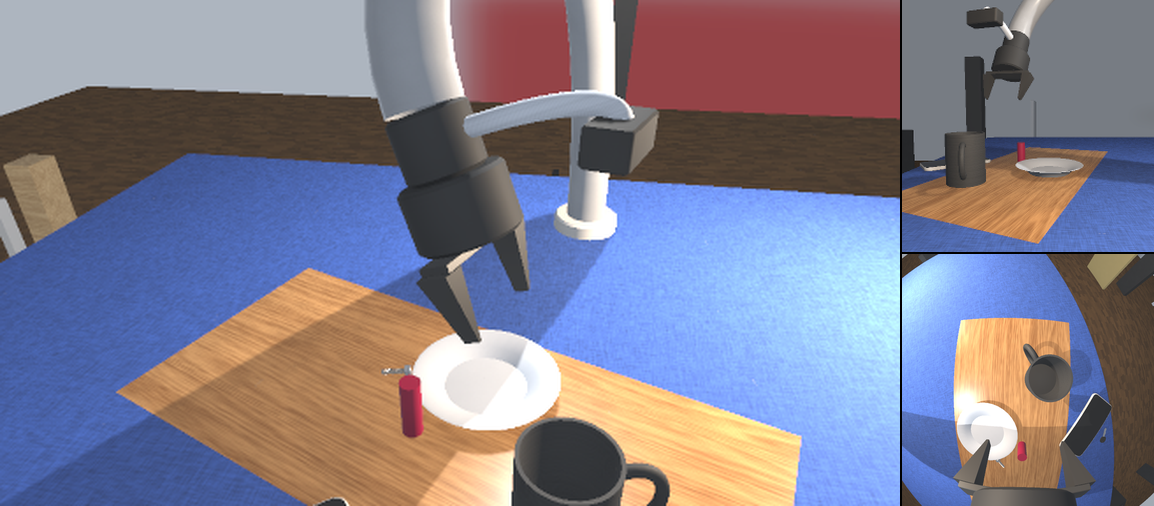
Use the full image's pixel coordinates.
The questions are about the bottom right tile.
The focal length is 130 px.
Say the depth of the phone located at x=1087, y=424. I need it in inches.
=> 11.0in
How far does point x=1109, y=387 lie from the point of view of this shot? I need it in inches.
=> 50.0in
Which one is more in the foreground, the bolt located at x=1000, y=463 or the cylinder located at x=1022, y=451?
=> The cylinder
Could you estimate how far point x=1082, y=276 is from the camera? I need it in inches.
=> 50.4in
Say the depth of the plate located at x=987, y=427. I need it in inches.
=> 10.6in
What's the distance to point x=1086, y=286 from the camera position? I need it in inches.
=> 50.3in
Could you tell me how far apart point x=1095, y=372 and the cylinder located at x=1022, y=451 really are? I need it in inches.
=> 9.8in
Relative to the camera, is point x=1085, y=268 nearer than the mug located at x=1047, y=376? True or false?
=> False
